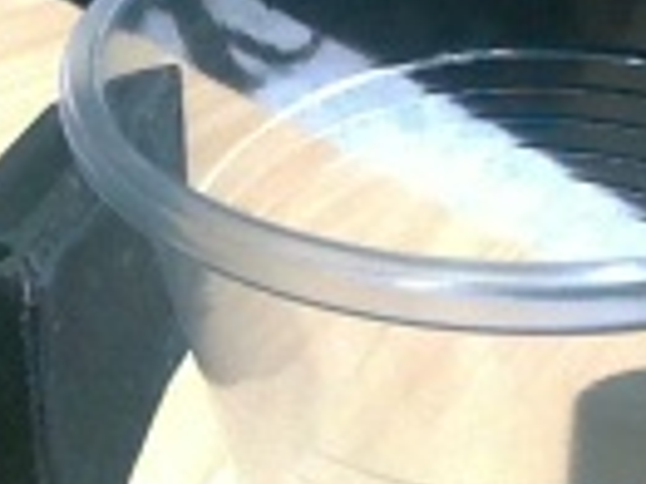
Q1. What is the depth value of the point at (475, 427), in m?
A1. 0.068 m

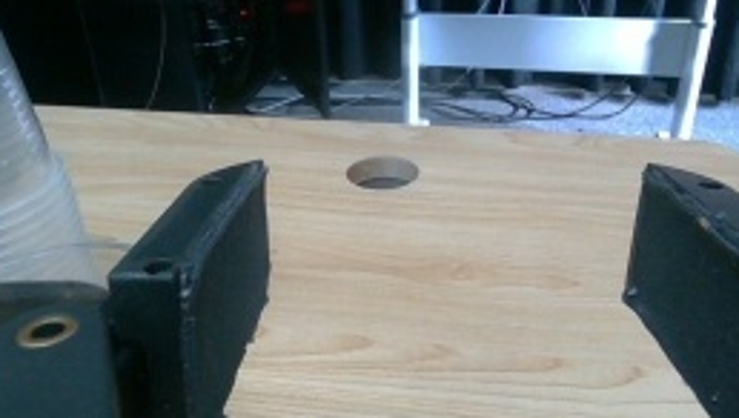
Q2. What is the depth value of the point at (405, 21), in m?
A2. 1.659 m

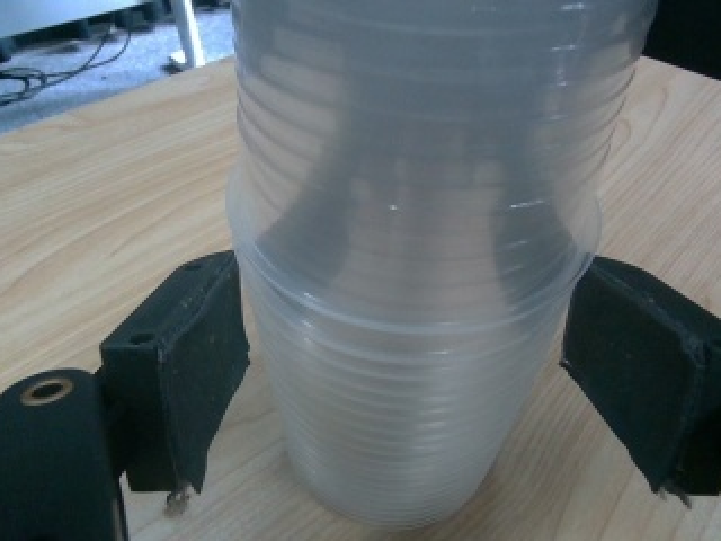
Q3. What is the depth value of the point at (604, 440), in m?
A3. 0.165 m

